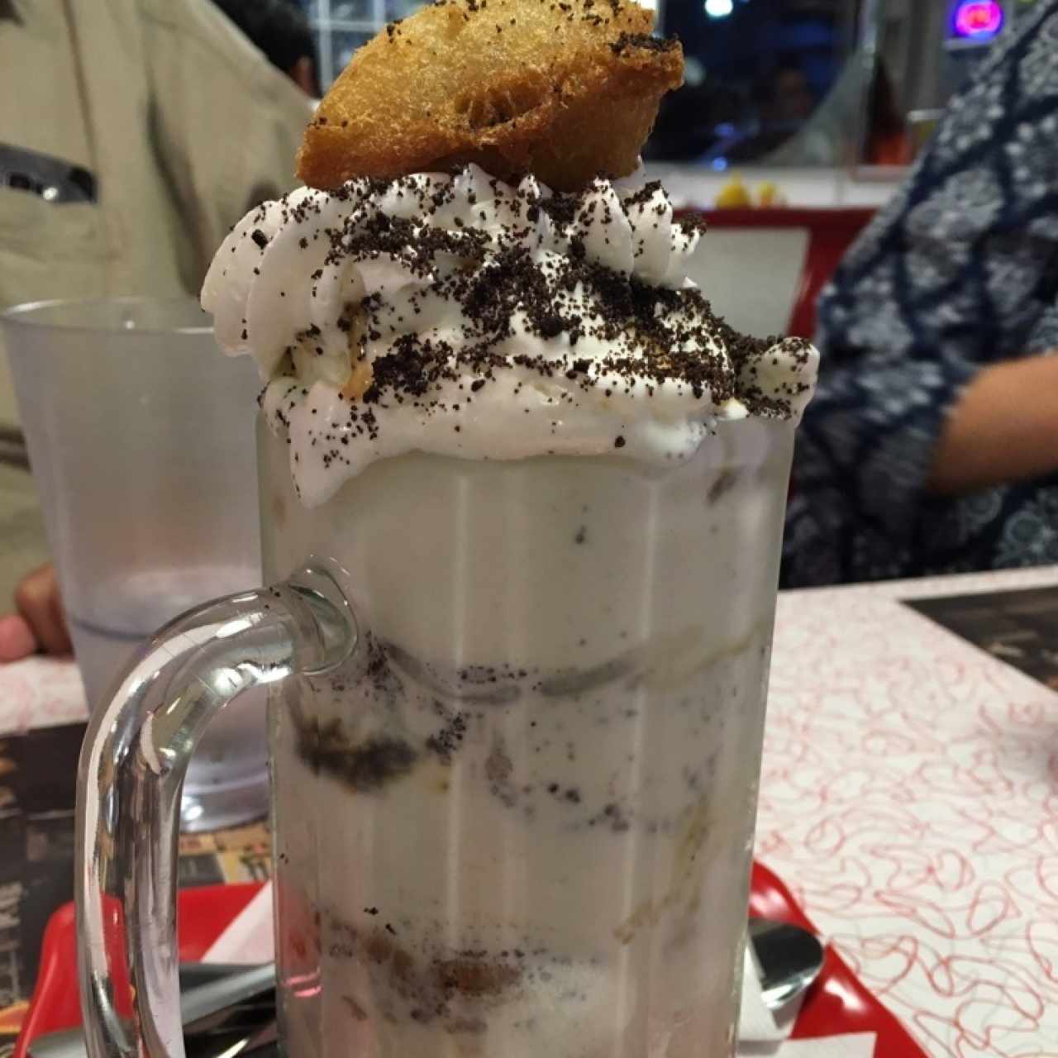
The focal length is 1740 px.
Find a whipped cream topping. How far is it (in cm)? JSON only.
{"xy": [486, 326], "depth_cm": 31.5}
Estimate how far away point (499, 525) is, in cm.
31.7
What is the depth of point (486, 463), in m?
0.314
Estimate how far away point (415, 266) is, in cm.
31.6
